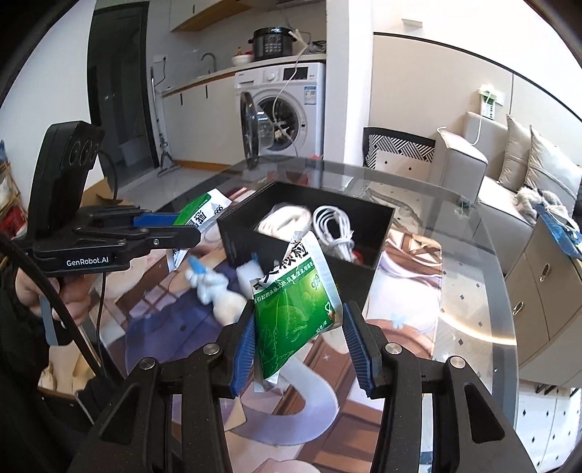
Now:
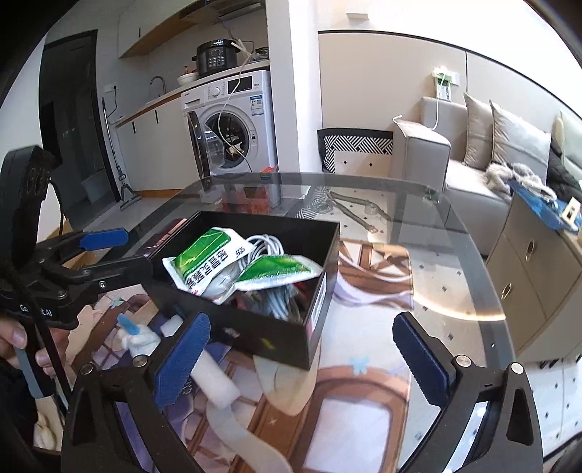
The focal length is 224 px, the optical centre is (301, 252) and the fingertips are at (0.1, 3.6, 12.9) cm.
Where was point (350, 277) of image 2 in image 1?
[393, 256]
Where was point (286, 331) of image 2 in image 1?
[353, 272]
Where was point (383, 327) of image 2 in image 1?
[418, 296]
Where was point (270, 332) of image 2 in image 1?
[337, 274]
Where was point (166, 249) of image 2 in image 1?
[248, 204]
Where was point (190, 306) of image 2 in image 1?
[264, 254]
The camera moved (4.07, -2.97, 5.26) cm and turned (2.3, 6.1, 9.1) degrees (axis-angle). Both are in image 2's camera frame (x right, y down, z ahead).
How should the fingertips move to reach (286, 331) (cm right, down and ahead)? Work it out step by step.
Same point in image 1: (353, 272)
Lens distortion: small
Corrected for the turn = (353, 272) rotated by (-2.3, -6.1, -9.1) degrees = (332, 274)
Disparity in y = 274 − 331 = -57 px
Pixels from centre = 274 − 252 = 22 px
Depth = (focal length × move down − pixels from centre × move ahead) ÷ disparity = (224 × (-2.97) − 22 × 5.26) ÷ (-57) = (-665.28 − 115.72) ÷ (-57) = -781 ÷ (-57) = 13.7 cm
Right of the camera ≈ -1.0 cm
Down from the camera ≈ 5.1 cm
From the fingertips = (right, down, depth) − fingertips = (-1.0, 5.1, 13.7) − (0.1, 3.6, 12.9) = (-1.1, 1.5, 0.8) cm
Between the fingers? maybe
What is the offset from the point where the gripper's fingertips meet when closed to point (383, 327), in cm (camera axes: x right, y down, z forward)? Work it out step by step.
Same point in image 1: (418, 296)
Lens distortion: too large to triangulate
Depth by eye ≈ 19.8 cm
Right of the camera ≈ 8.0 cm
Down from the camera ≈ 7.3 cm
From the fingertips = (right, down, depth) − fingertips = (8.0, 7.3, 19.8) − (0.1, 3.6, 12.9) = (7.9, 3.7, 6.9) cm
Between the fingers? no
